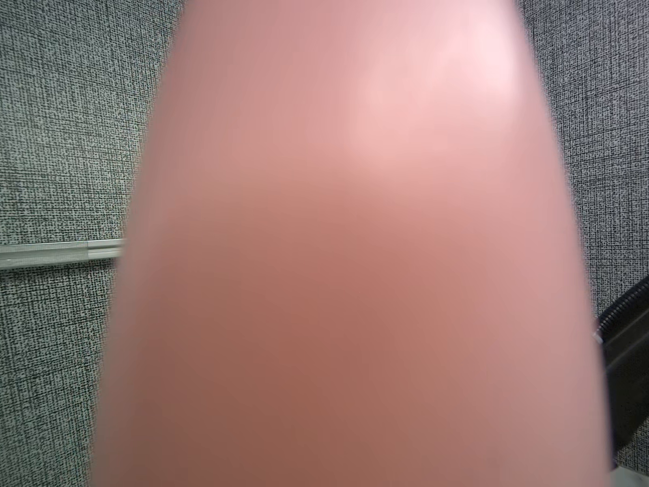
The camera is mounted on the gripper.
Checking: how far is the surface at <602, 206> from my camera right now? Reply in plain English.
Answer: The depth is 48.9 cm.
Are the camera and the surface at <62, 80> more than 70 cm apart?
Answer: nope
Tell me the distance between the camera and the surface at <622, 461>. Reply in plain English.
Answer: I'd say 47.8 cm.
distance from the surface at <147, 58> to the surface at <69, 472>? Reply in plain English.
Answer: The distance is about 67.3 cm.
What's the z-distance of the surface at <108, 170> from the camera? Reply in plain English.
Answer: I'd say 51.0 cm.
Let me know the depth of the surface at <69, 472>. Reply in plain English.
Answer: 47.6 cm, roughly.
